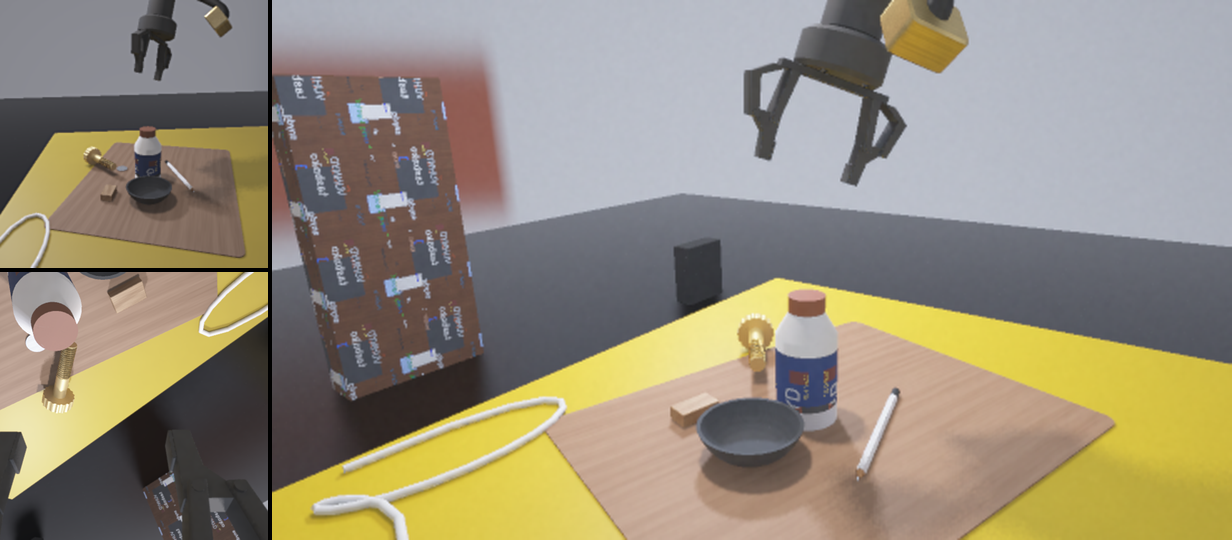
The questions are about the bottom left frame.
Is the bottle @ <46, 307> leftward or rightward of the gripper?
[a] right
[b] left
b
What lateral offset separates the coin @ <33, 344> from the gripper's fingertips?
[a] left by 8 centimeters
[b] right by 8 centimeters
a
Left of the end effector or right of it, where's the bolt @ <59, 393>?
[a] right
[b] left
b
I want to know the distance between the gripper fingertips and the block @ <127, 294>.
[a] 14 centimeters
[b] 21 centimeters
b
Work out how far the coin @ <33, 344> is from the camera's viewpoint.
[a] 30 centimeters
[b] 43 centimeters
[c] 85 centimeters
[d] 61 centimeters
a
